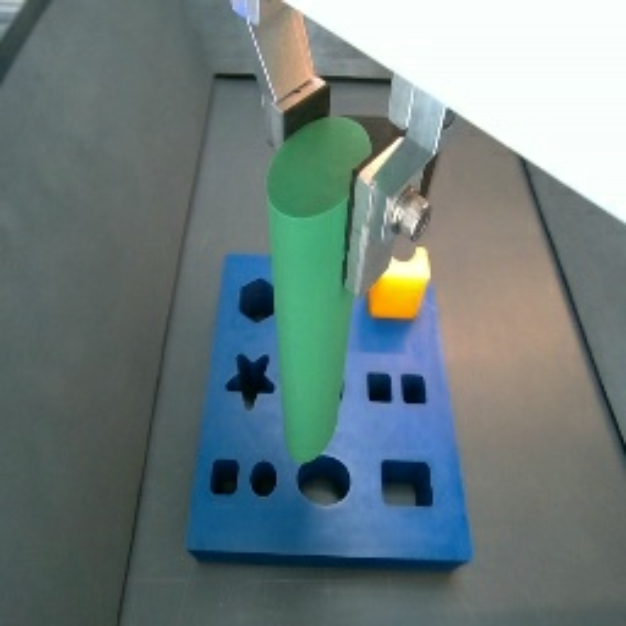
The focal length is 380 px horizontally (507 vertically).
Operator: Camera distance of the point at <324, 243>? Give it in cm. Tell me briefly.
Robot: Roughly 12.3 cm.
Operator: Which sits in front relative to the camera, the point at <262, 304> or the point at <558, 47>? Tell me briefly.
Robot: Pretty sure it's the point at <558, 47>.
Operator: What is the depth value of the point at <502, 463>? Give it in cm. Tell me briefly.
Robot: About 38.7 cm.
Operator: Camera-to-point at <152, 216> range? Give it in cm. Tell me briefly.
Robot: Approximately 46.4 cm.
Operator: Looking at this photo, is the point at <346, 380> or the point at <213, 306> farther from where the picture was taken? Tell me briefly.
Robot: The point at <213, 306>, I'd say.
